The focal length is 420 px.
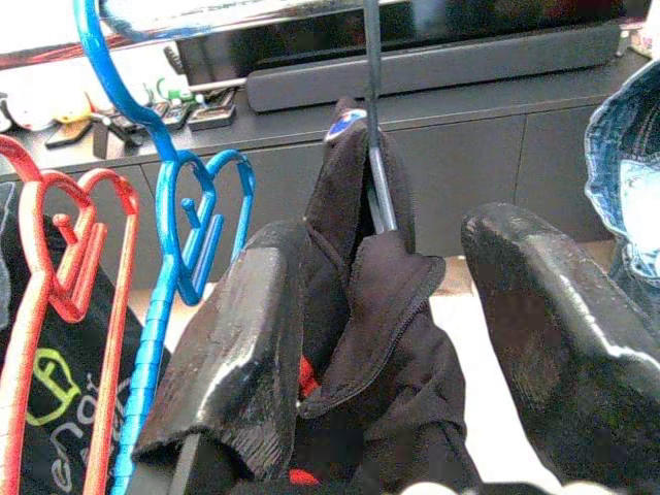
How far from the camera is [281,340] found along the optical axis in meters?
0.062

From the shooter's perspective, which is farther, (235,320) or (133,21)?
(133,21)

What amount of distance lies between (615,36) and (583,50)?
0.197 ft

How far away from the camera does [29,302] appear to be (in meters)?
0.176

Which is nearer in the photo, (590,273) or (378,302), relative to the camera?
(590,273)

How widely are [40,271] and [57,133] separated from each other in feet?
3.335

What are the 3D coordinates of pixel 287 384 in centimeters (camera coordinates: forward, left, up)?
(6.5, 0.7, -2.2)

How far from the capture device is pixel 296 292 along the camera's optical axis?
0.239 feet

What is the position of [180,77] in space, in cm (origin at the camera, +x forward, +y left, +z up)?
(98.6, 35.7, 39.0)

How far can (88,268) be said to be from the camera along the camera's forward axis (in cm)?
22.6

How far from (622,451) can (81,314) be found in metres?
0.226

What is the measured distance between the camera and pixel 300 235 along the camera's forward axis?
84 millimetres

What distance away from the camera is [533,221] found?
78mm

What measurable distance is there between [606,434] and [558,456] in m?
0.012

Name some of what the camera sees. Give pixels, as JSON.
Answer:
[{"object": "dark hanger", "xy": [374, 156]}]

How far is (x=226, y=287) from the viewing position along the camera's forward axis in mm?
68

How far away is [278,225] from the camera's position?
86 mm

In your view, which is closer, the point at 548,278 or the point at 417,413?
the point at 548,278
